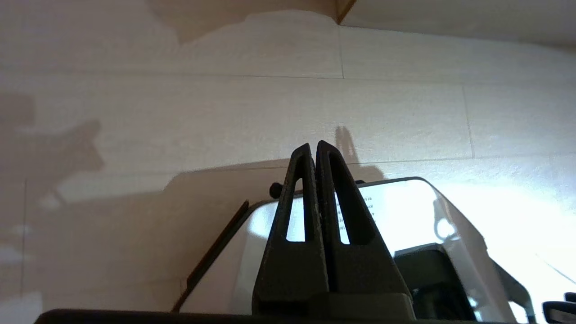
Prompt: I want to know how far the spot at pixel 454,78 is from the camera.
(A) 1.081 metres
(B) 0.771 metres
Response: (B) 0.771 metres

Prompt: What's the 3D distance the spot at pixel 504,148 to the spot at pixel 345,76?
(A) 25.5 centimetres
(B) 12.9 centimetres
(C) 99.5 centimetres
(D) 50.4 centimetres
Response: (D) 50.4 centimetres

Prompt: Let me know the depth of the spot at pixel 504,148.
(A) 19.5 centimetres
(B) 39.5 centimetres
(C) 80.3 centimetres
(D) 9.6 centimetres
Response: (C) 80.3 centimetres

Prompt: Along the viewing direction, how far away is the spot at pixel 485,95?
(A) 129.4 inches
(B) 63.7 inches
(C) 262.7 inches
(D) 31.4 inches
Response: (D) 31.4 inches

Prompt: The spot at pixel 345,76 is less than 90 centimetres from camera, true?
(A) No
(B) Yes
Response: (B) Yes

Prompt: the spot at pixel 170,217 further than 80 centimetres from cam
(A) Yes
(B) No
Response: (B) No

